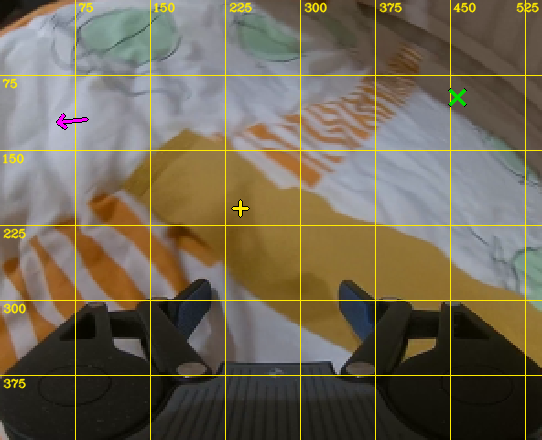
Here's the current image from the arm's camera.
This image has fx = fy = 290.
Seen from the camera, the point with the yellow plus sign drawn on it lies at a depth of 19.8 cm.
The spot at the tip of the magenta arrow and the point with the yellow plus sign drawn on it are 14.7 cm apart.
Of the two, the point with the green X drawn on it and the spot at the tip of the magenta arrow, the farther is the point with the green X drawn on it.
